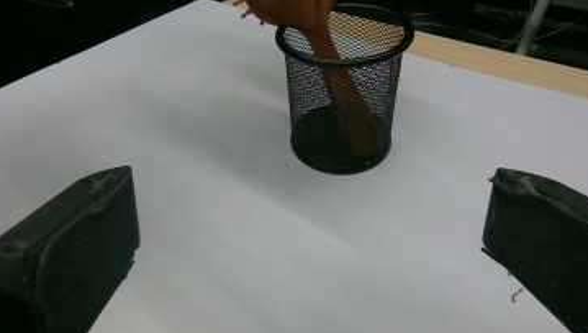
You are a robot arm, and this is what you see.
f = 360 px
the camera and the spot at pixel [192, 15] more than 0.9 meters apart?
No.
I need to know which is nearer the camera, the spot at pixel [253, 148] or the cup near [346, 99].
The cup near [346, 99].
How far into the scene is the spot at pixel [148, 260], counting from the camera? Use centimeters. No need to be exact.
23 centimeters.
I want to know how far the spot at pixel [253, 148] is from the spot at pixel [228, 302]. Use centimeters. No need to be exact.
13 centimeters.
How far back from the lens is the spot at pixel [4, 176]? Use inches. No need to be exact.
12 inches.
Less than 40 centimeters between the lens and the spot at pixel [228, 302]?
Yes.
